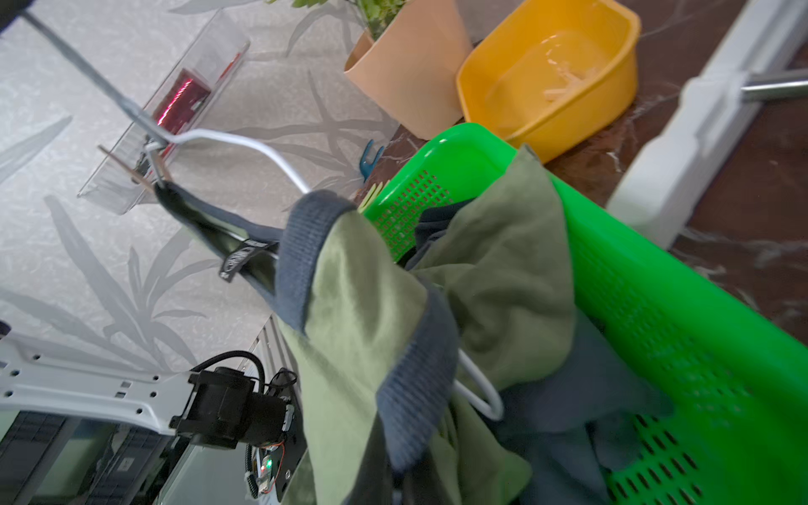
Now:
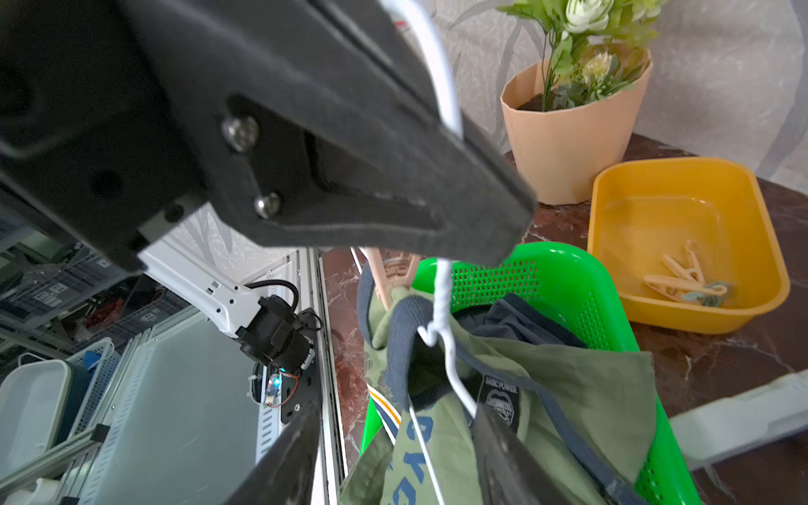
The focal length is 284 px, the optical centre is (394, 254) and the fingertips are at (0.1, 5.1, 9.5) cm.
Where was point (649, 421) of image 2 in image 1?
[555, 203]
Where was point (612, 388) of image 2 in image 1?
[514, 205]
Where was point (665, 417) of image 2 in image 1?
[571, 189]
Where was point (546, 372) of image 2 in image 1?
[464, 248]
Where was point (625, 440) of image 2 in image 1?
[543, 237]
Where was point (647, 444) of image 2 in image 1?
[562, 223]
